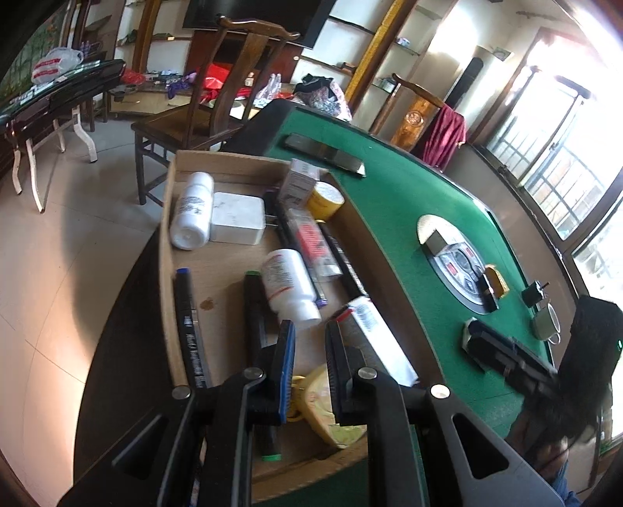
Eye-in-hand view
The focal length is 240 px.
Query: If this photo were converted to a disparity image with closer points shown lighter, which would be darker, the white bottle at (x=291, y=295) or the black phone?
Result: the black phone
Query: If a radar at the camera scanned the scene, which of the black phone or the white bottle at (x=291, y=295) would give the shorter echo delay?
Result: the white bottle
